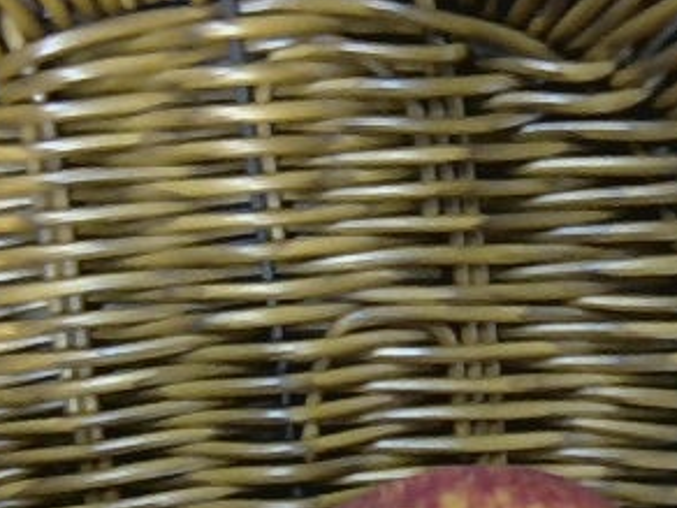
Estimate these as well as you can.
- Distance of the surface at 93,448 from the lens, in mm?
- about 203 mm
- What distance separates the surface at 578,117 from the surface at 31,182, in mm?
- about 96 mm
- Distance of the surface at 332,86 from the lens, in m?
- about 0.191 m
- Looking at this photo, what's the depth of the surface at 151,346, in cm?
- about 19.9 cm
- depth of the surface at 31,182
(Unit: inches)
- about 7.7 in
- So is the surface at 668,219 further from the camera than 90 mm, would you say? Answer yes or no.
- yes
